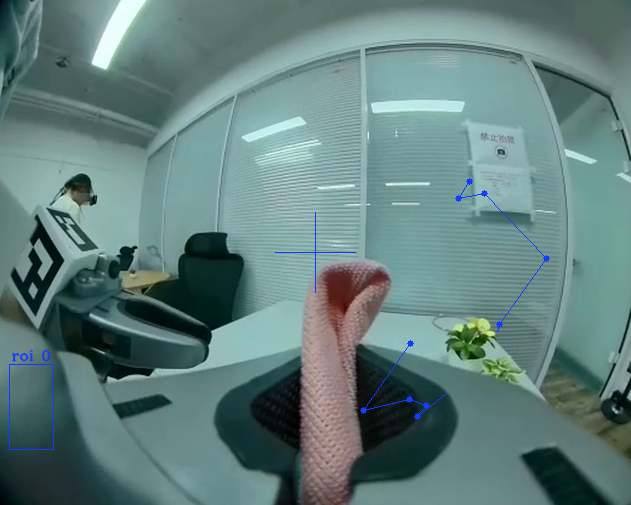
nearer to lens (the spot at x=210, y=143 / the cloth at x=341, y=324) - the cloth at x=341, y=324
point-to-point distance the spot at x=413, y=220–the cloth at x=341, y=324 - 32 inches
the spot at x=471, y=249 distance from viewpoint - 25 inches
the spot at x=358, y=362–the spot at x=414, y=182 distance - 34 inches
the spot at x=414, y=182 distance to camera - 29 inches
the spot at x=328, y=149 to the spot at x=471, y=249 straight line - 34 inches
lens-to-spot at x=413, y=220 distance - 30 inches
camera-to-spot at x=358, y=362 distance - 3 inches
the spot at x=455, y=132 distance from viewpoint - 25 inches
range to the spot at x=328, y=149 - 36 inches
